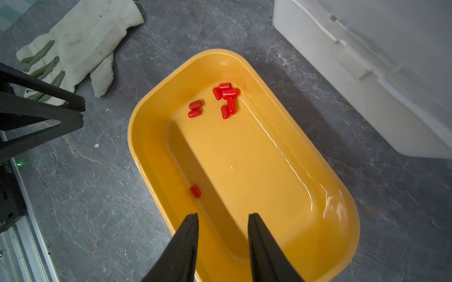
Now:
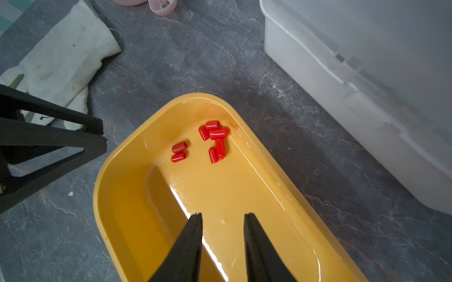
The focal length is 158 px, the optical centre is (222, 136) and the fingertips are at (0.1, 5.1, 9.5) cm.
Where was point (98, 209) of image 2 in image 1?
[132, 144]
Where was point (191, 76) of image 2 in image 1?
[207, 45]
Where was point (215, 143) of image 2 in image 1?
[227, 102]
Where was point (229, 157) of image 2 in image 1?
[238, 114]
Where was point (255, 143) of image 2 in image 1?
[267, 93]
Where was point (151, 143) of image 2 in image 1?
[170, 100]
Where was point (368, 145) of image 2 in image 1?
[356, 102]
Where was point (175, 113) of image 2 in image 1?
[193, 71]
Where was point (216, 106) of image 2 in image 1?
[232, 62]
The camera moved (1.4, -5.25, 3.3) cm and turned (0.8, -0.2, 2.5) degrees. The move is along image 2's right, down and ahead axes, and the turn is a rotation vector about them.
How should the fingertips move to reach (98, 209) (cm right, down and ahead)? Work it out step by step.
Match in image 1: (132, 144)
Lens distortion: small
Corrected for the turn = (132, 144) rotated by (-0.8, 0.2, -2.5) degrees = (133, 150)
Disparity in y = 150 − 209 = -59 px
Pixels from centre = 150 − 136 = 14 px
Depth = (focal length × move down − pixels from centre × move ahead) / disparity = (158 × (-5.25) − 14 × 3.3) / (-59) = (-829.5 − 46.2) / (-59) = -875.7 / (-59) = 14.8 cm
Right of the camera ≈ -11.6 cm
Down from the camera ≈ 6.4 cm
From the fingertips = (right, down, depth) − fingertips = (-11.6, 6.4, 14.8) − (0.1, 5.1, 9.5) = (-11.7, 1.3, 5.3) cm
If I closed now, would that point be between the fingertips? no
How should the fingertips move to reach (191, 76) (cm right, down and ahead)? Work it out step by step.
Match in image 1: (207, 45)
Lens distortion: small, but non-square pixels can throw off triangulation
Estimated depth ≈ 22.6 cm
Right of the camera ≈ -4.4 cm
Down from the camera ≈ -8.0 cm
From the fingertips = (right, down, depth) − fingertips = (-4.4, -8.0, 22.6) − (0.1, 5.1, 9.5) = (-4.5, -13.1, 13.1) cm
If I closed now, would that point be between the fingertips? no
